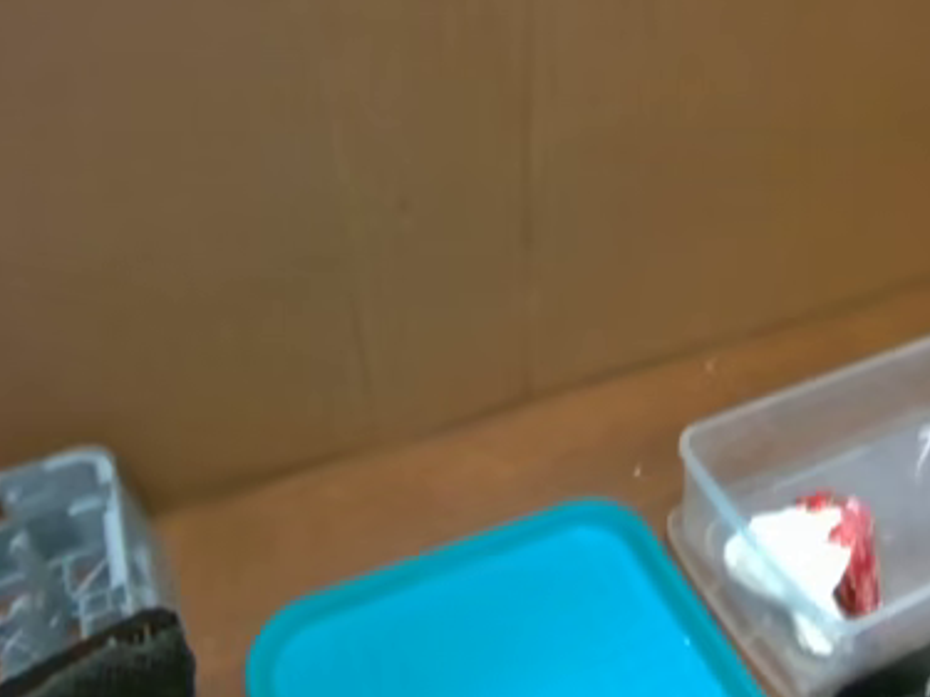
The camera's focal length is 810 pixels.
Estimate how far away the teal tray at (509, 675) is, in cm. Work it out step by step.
Real size ≈ 32.8 cm
Edges: (251, 657), (735, 657)
Apparent size = 735 - 251 = 484 px
Depth = focal length × real size / apparent size = 810 × 32.8 / 484 = 54.9 cm
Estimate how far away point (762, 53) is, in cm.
63.7
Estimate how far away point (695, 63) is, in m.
0.62
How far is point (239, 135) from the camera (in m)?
0.51
